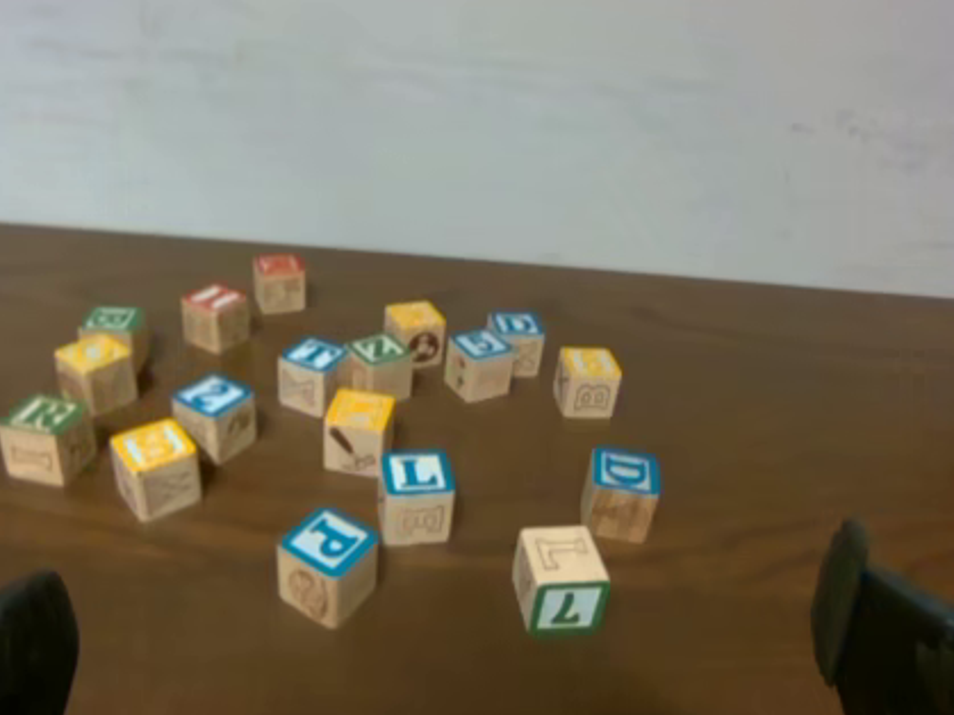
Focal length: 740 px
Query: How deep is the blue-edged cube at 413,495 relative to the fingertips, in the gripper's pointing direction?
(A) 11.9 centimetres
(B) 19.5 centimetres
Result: B
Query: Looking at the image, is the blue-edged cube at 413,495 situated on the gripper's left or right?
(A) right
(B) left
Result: B
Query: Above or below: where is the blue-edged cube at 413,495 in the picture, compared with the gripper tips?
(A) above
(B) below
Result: A
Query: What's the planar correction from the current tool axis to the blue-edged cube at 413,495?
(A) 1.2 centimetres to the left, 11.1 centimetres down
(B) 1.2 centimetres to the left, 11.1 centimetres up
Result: A
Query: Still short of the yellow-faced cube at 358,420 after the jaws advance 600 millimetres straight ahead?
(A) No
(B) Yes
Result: A
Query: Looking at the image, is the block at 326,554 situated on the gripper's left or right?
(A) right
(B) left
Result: B
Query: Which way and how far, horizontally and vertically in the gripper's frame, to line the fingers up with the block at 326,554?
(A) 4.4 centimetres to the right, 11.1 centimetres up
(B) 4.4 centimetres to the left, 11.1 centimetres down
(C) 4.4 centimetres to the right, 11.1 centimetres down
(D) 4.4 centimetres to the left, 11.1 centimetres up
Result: B
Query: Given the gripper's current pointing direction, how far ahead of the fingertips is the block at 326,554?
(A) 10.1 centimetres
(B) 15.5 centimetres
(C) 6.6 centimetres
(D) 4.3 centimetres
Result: B
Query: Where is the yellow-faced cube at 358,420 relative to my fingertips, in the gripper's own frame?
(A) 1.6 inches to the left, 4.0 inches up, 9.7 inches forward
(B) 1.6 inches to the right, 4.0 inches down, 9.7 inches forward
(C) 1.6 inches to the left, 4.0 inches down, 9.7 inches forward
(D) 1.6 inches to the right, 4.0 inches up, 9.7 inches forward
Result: C
